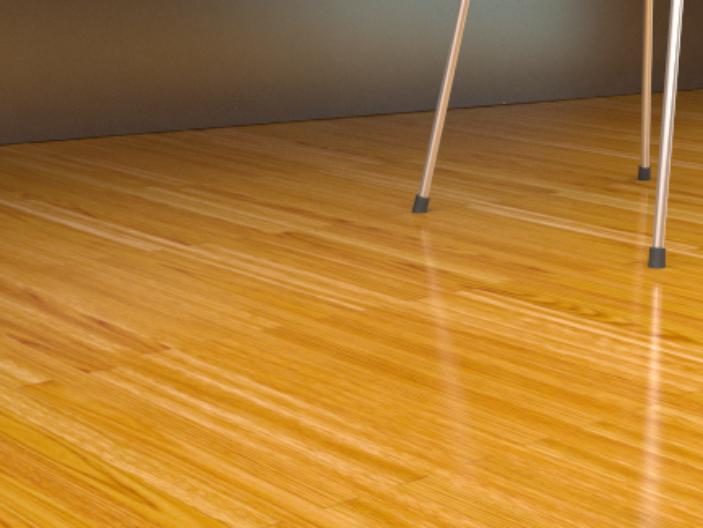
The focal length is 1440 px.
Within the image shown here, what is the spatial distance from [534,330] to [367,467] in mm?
341

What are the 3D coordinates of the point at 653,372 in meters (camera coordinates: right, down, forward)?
(0.23, 0.08, 1.06)

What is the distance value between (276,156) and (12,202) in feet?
1.55

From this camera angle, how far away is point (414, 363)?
3.57ft

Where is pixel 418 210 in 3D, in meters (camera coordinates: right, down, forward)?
(0.08, -0.06, 1.68)

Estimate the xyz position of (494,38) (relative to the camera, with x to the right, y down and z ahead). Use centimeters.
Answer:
(27, -43, 274)

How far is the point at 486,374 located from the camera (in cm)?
106

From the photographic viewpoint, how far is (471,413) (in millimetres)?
972

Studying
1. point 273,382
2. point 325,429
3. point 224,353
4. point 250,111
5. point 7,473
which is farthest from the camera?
point 250,111

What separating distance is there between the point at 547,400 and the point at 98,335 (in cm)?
38

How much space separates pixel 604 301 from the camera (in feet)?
4.18

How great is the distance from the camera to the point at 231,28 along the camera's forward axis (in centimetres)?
237

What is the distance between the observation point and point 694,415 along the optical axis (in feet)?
3.17

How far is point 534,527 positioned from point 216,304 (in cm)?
54

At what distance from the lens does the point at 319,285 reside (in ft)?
4.37

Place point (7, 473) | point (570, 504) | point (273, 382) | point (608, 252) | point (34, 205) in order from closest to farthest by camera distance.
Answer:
point (570, 504)
point (7, 473)
point (273, 382)
point (608, 252)
point (34, 205)

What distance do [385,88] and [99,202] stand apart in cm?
97

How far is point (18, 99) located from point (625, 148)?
0.91 m

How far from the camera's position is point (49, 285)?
1.33m

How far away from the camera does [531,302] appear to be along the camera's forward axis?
1269mm

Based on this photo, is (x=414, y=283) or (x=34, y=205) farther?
(x=34, y=205)

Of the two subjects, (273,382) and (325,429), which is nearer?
(325,429)

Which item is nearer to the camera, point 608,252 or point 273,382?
point 273,382
